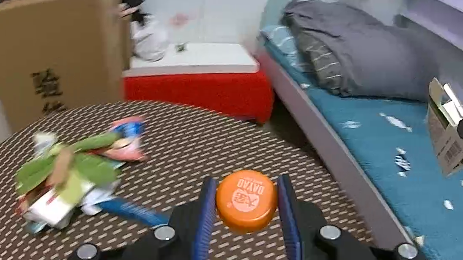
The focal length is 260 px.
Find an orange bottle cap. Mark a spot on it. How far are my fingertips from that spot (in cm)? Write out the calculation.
Where the fingertips would meet: at (244, 186), depth: about 13.1 cm
Orange bottle cap: at (246, 207), depth: about 10.0 cm
Forward = object depth - fingertip depth = 10.0 - 13.1 = -3.1 cm
Right of the fingertips: about 0.1 cm
Down from the fingertips: about 0.1 cm
Total distance = sqrt(forward^2 + right^2 + down^2) = sqrt((-3.1)^2 + 0.1^2 + 0.1^2) = 3.1 cm
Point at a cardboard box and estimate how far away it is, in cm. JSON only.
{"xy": [57, 56], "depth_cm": 62.9}
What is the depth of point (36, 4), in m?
0.51
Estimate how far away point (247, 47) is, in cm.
159.3
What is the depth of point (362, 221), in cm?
28.4
